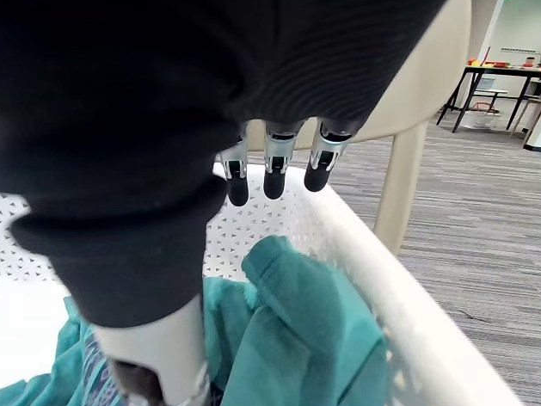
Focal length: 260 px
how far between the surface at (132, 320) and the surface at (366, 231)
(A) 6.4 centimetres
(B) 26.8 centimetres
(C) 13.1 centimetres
C

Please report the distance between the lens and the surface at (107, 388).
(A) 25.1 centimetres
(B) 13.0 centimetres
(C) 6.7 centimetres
B

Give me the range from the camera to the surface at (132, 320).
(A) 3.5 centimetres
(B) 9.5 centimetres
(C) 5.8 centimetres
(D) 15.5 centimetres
C

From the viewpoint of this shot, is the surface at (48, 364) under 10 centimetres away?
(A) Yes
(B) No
B

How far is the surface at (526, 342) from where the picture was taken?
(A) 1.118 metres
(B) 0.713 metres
B

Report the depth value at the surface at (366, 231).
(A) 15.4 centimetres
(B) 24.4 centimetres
A

